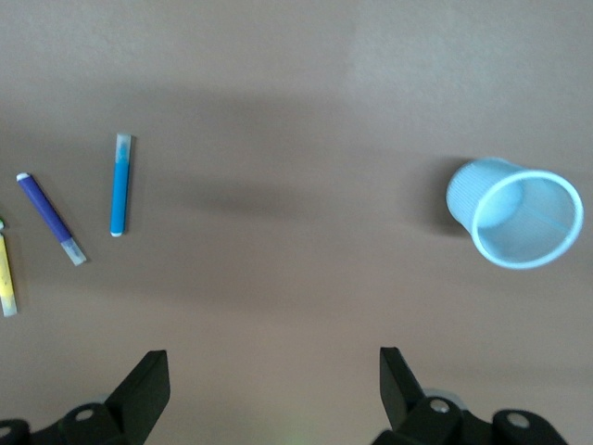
**Question:** If the picture were reflected across its vertical centre line, is the upright blue cup then to the left or right of the purple marker at <52, 219>?
**Answer:** left

**Question:** Is the list [the upright blue cup, the blue marker at <119, 185>] already sorted by image x from largest to smallest, with x growing rightward?
**Answer:** yes

